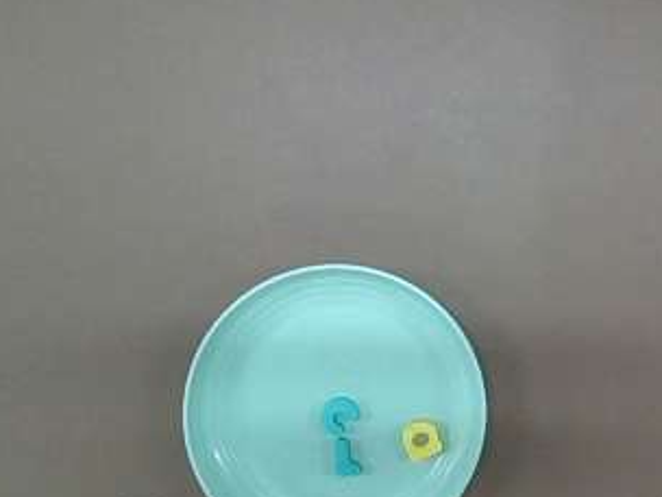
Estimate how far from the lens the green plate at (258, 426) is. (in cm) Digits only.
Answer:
59.5
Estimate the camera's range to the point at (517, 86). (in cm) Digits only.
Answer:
56.4
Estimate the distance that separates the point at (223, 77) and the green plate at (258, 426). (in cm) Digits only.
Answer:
23.8
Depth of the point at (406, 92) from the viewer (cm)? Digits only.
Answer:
57.3
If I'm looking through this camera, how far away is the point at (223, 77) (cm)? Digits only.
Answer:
58.7
